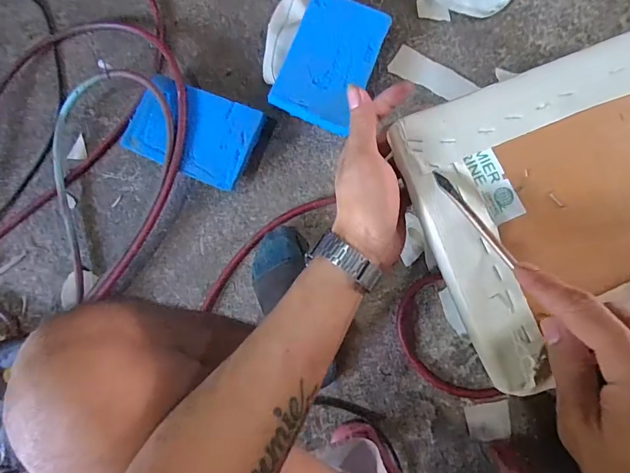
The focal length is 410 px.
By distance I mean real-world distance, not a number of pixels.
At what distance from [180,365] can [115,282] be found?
16.62 inches

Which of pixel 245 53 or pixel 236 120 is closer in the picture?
pixel 236 120

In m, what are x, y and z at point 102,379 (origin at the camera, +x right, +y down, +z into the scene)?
(-0.131, 0.087, 0.250)

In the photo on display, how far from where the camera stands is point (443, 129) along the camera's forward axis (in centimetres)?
28.0

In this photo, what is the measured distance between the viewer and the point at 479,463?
0.65 meters

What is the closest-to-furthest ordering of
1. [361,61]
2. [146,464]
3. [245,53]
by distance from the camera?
1. [146,464]
2. [361,61]
3. [245,53]

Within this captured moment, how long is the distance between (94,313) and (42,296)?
0.52 meters

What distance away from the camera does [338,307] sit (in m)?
0.27

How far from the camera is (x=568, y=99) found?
0.28 m

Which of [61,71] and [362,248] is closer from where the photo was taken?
[362,248]

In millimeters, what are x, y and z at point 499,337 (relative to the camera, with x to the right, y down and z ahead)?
(116, 63, 268)

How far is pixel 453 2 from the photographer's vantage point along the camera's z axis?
71.1 centimetres

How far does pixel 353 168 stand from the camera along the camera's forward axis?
264mm

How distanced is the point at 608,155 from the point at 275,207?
0.50 meters

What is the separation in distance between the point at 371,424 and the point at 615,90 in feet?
1.83

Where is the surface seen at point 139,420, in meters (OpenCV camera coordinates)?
(-0.109, 0.113, 0.254)

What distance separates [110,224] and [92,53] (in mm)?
345

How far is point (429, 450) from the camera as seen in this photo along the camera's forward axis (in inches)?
25.98

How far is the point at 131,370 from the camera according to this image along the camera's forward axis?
0.864ft

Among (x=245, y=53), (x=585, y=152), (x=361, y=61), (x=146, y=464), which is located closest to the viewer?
(x=146, y=464)

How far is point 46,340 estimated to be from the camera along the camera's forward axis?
10.17 inches

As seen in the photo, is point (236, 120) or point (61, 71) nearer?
point (236, 120)

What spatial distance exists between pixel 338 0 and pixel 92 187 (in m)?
0.54
